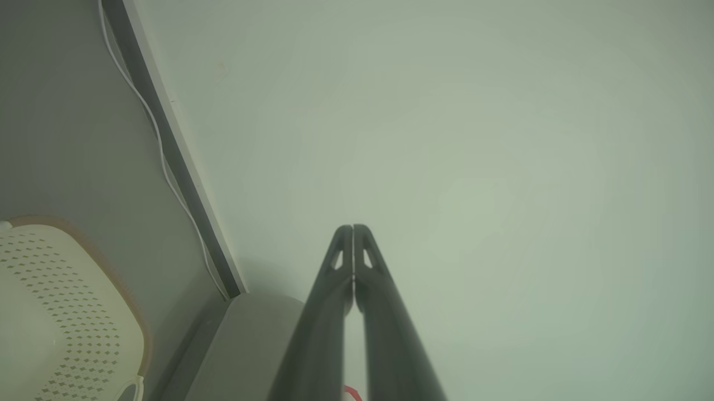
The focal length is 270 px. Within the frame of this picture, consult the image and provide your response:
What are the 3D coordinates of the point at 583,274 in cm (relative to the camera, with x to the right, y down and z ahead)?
(69.4, 19.4, 81.6)

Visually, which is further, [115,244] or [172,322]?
[172,322]

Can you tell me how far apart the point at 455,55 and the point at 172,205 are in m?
0.771

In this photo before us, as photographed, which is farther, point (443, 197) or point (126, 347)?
point (443, 197)

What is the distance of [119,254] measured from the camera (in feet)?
1.769

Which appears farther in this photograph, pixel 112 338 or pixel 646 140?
pixel 646 140

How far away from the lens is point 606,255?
776 mm

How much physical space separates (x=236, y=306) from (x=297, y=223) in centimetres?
28.6

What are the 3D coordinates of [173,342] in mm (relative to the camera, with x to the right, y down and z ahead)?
(-470, 333, 666)

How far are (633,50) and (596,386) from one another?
1.333 metres

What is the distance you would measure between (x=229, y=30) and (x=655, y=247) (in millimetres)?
1245

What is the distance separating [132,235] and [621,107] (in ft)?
3.670

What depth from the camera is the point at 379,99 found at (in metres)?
0.602

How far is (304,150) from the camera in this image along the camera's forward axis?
67.3 cm

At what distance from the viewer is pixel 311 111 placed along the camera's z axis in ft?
2.044

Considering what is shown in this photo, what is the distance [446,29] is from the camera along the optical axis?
52.6cm

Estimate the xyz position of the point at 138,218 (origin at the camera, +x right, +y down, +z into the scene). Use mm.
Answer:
(-496, 14, 595)

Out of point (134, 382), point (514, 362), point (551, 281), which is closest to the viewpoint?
point (134, 382)

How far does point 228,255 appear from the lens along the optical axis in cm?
86.3

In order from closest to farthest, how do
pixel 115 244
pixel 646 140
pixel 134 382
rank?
1. pixel 134 382
2. pixel 115 244
3. pixel 646 140

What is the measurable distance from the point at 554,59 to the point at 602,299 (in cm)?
79.2

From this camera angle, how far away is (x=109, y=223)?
0.521 m

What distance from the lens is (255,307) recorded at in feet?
2.443
